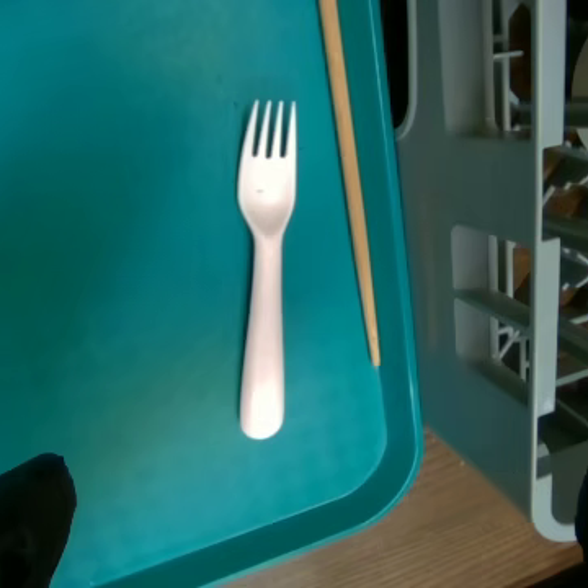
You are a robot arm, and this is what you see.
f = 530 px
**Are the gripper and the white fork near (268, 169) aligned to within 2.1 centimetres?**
nope

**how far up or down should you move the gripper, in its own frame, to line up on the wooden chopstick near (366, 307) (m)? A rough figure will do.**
down: 0.05

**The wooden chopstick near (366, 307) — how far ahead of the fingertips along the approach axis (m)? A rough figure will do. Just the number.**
0.17

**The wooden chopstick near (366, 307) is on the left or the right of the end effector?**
right

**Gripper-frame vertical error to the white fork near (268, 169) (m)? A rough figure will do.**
up: 0.02

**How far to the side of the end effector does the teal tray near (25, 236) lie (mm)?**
left: 119

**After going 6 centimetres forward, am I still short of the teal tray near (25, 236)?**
yep

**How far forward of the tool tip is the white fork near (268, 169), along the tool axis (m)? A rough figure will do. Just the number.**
0.16

